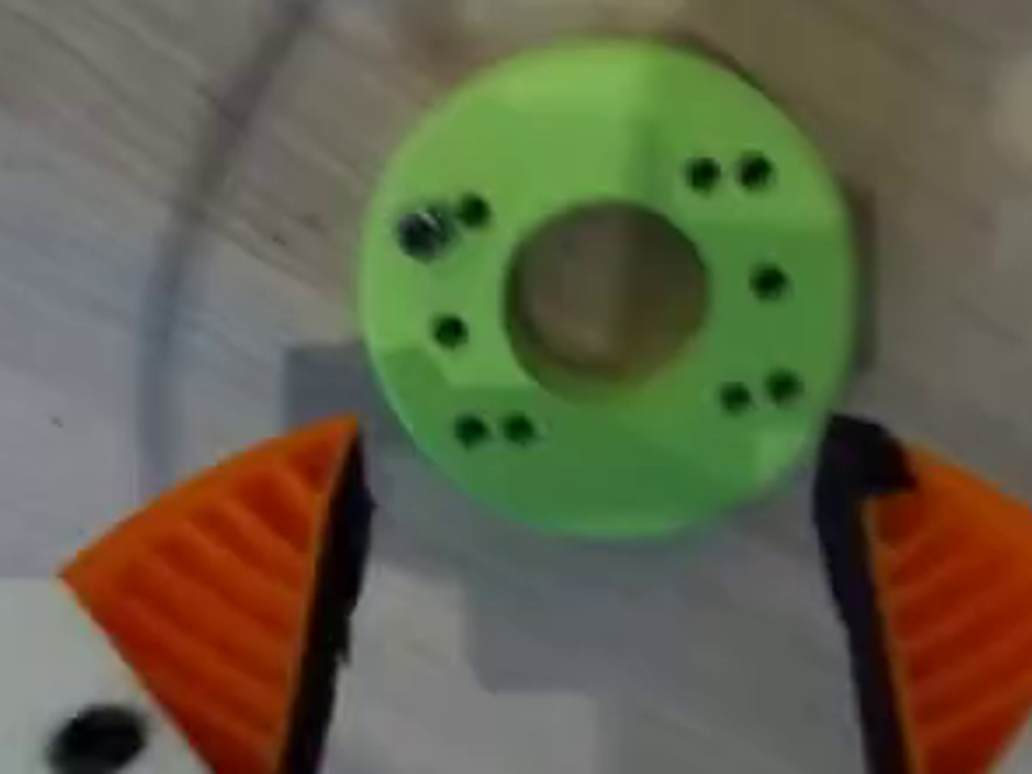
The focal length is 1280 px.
How wide is the green disc at (596, 124), so I know how far to open the claw? Reply in plain English.
roughly 86 mm
How far does the green disc at (596, 124) lie from the point of view of this shot? Reply in plain English.
Somewhere near 213 mm.
